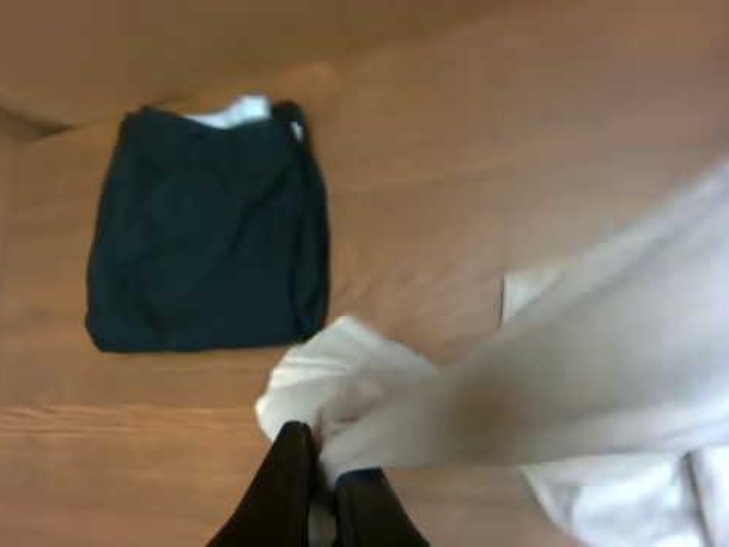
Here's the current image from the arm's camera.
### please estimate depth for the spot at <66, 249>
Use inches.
24.2in from the camera.

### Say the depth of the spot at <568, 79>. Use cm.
Close to 46.5cm.

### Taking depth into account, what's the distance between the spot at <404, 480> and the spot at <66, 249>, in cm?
They're about 50.8cm apart.

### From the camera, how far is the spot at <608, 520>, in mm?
I'd estimate 364mm.

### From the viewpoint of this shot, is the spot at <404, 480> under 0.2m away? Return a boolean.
false

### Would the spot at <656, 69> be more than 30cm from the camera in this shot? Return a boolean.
true

